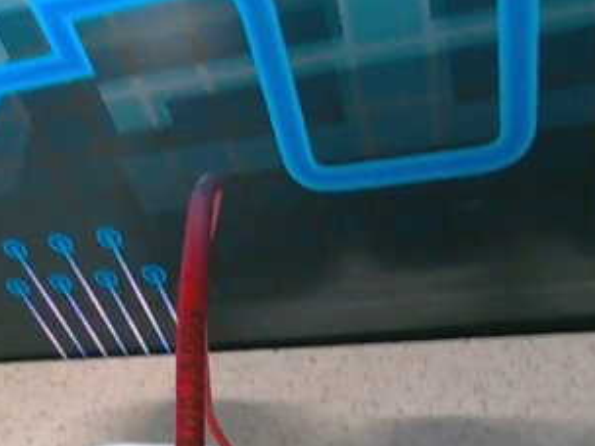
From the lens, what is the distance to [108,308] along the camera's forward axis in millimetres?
556

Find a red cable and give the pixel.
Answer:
(190,347)

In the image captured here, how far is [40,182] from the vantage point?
1.542 feet

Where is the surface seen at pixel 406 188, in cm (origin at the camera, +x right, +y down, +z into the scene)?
(6.0, -1.8, 45.9)

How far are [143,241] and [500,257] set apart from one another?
0.735 ft

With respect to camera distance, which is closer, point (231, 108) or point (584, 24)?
point (584, 24)

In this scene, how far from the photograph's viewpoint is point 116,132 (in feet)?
1.44

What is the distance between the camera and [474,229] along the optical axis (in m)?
0.48

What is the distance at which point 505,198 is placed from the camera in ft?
1.51

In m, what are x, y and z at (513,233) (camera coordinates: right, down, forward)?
(0.126, 0.008, 0.479)

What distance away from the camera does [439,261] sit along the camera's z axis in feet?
1.64

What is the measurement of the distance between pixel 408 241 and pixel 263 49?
0.16 metres

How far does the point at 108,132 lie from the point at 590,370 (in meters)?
0.33

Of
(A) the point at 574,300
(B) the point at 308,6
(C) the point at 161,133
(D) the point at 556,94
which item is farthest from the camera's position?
(A) the point at 574,300

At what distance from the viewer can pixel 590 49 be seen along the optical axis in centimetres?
39.3

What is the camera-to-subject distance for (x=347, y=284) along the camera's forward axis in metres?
0.52

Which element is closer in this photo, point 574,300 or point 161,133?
point 161,133

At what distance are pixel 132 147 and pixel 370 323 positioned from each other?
0.21m
